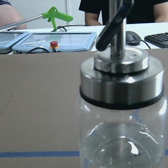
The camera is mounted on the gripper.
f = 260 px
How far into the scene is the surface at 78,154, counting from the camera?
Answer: 33.8 centimetres, roughly.
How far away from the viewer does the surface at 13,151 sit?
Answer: Close to 34.8 centimetres.
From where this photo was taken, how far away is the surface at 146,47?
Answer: 101.0 centimetres from the camera.
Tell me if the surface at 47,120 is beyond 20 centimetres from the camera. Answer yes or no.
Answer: yes
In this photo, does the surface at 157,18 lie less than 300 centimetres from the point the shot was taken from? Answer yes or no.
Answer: yes
